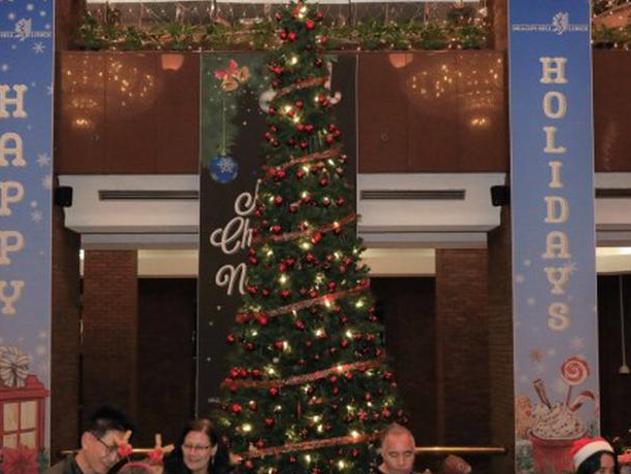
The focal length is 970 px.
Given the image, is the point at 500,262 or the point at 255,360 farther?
the point at 500,262

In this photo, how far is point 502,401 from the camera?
971 centimetres

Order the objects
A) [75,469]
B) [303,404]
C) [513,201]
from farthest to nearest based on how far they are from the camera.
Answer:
1. [513,201]
2. [303,404]
3. [75,469]

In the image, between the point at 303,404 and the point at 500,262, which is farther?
the point at 500,262

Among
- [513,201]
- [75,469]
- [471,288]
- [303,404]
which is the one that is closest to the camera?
[75,469]

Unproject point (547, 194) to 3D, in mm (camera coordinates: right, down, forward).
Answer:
(2225, -410, 9349)

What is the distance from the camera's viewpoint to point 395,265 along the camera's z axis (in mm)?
15392

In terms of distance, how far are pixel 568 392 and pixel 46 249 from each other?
16.8 feet

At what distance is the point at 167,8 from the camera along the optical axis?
10.1 m

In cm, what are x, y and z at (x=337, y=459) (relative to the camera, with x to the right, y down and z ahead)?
(13, 136, 592)

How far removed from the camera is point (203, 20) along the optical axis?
33.2 ft

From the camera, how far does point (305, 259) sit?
6147 millimetres

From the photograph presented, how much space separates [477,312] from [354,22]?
5212mm

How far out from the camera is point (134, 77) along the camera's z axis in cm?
969

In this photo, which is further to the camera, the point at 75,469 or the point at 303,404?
the point at 303,404

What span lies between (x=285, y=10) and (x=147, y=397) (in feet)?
32.4

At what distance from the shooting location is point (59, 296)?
9.75m

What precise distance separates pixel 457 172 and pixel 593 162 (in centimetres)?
131

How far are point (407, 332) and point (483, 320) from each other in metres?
2.22

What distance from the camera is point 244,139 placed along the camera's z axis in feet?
31.3

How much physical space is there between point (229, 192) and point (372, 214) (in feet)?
5.81

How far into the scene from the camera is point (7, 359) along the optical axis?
9176mm

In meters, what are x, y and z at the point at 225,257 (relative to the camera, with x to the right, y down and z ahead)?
(-0.87, 0.20, 9.44)
